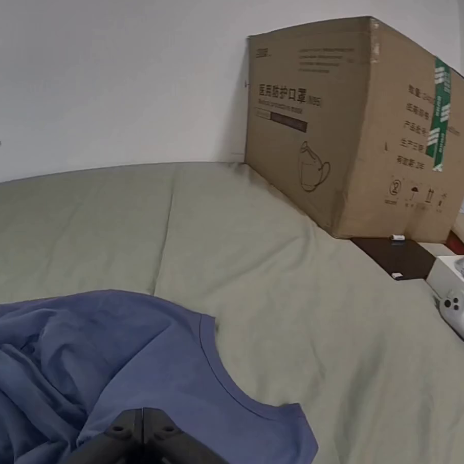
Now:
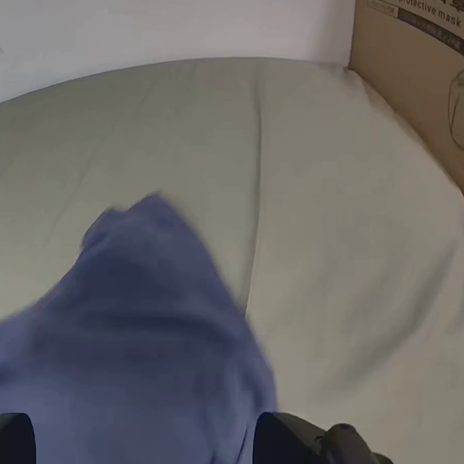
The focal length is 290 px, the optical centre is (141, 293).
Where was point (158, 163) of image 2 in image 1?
[113, 217]
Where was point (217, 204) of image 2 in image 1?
[146, 232]
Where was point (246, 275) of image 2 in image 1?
[161, 255]
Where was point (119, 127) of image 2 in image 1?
[88, 201]
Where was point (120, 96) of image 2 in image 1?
[86, 186]
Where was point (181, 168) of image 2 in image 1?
[126, 219]
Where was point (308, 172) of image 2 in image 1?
[197, 217]
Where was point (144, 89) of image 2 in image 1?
[102, 182]
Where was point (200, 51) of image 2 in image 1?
[139, 159]
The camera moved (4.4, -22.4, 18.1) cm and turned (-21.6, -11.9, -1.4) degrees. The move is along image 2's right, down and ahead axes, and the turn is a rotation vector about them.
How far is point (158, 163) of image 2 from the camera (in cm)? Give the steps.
In image 1: (113, 217)
Lens distortion: too large to triangulate
Depth ≈ 34.1 cm
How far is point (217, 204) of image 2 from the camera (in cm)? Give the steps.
In image 1: (146, 232)
Lens distortion: small
Corrected for the turn = (146, 232) rotated by (21.6, 11.9, 1.4) degrees = (218, 98)
Parallax in y = 98 - 204 = -106 px
Pixels from centre = 98 - 293 = -195 px
Depth = (focal length * move down - pixels from centre * move ahead) / parallax = (290 * (-22.4) - (-195) * 18.1) / (-106) = (-6496 - (-3529.5)) / (-106) = -2966.5 / (-106) = 28.0 cm
